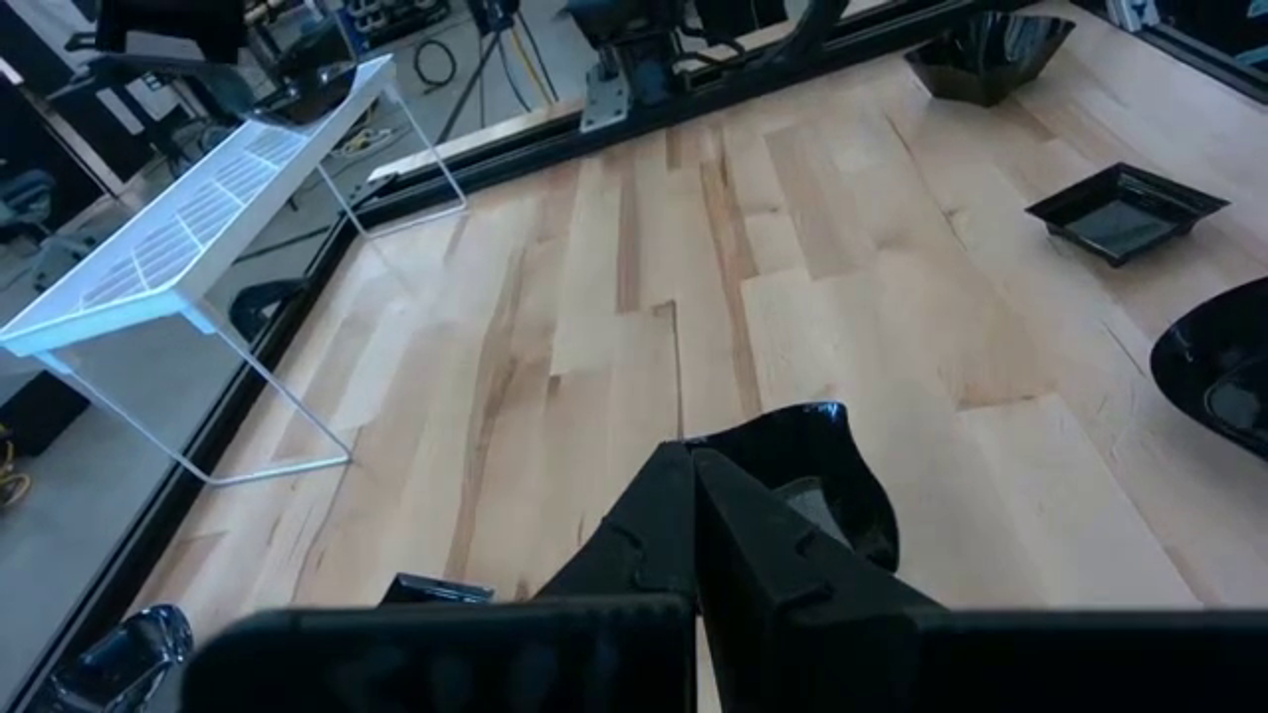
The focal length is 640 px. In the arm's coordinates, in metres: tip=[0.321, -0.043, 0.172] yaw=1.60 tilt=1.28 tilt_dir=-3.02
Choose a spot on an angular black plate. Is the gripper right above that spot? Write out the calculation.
Angular black plate: at (1209, 359)
Spot straight below the gripper: below the picture
Offset right in the picture ≈ 0.186 m
Offset up in the picture ≈ 0.127 m
Picture right, in the arm's axes = (cos(yaw), sin(yaw)) = (cos(1.60), sin(1.60)) = (-0.029, 1.000)
Picture up, in the arm's axes = (-sin(yaw), cos(yaw)) = (-1.000, -0.029)
Move = offset right × picture right + offset up × picture up = 0.186 × (-0.029, 1.000) + 0.127 × (-1.000, -0.029) = (-0.132, 0.182) m
Target = tip + move = (0.321, -0.043) + (-0.132, 0.182) = (0.189, 0.139) m
Length of the move = √((-0.132)² + 0.182²) = 0.225 m
Lined up (within 0.02 m)? 0.225 ≥ 0.02, so no
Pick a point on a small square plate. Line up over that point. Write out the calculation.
Small square plate: at (1124, 208)
Spot straight below the gripper: below the picture
Offset right in the picture ≈ 0.228 m
Offset up in the picture ≈ 0.256 m
Picture right, in the arm's axes = (cos(yaw), sin(yaw)) = (cos(1.60), sin(1.60)) = (-0.029, 1.000)
Picture up, in the arm's axes = (-sin(yaw), cos(yaw)) = (-1.000, -0.029)
Move = offset right × picture right + offset up × picture up = 0.228 × (-0.029, 1.000) + 0.256 × (-1.000, -0.029) = (-0.263, 0.221) m
Target = tip + move = (0.321, -0.043) + (-0.263, 0.221) = (0.058, 0.178) m
Length of the move = √((-0.263)² + 0.221²) = 0.344 m
Lined up already (within 0.02 m)? 0.344 ≥ 0.02, so no
